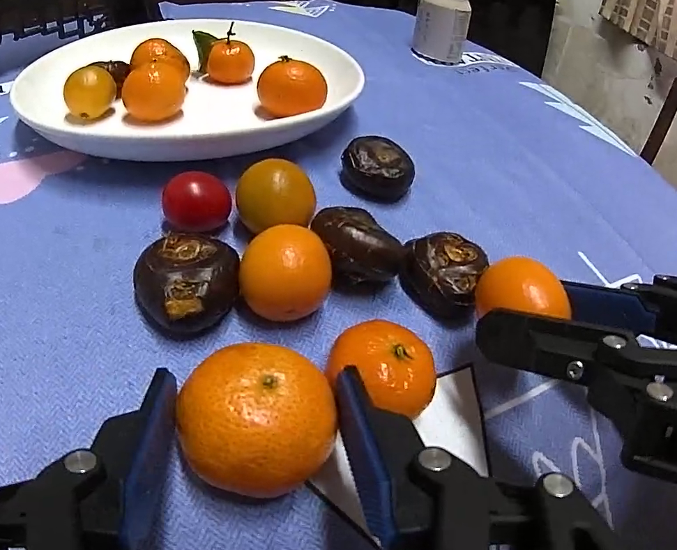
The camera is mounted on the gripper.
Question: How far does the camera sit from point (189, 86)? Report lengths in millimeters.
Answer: 293 millimeters from the camera.

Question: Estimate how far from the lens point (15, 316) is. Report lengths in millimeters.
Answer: 139 millimeters or so.

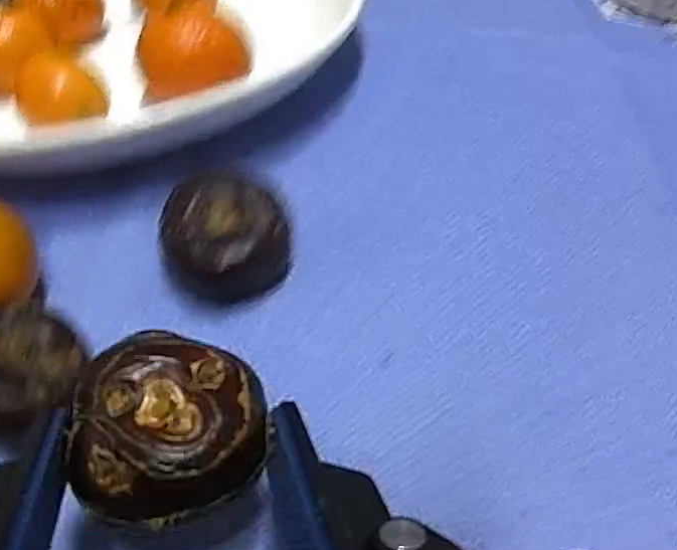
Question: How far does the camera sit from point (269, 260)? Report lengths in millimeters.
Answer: 175 millimeters from the camera.

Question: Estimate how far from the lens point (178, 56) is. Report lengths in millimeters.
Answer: 207 millimeters or so.

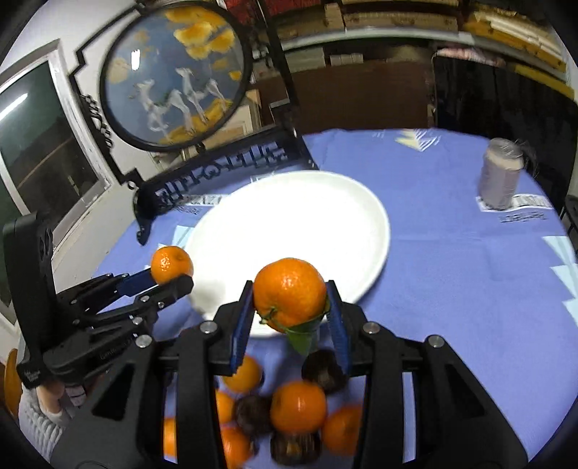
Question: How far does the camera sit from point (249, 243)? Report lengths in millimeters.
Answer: 300 millimeters from the camera.

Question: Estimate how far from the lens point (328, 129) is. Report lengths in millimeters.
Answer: 1017 millimeters or so.

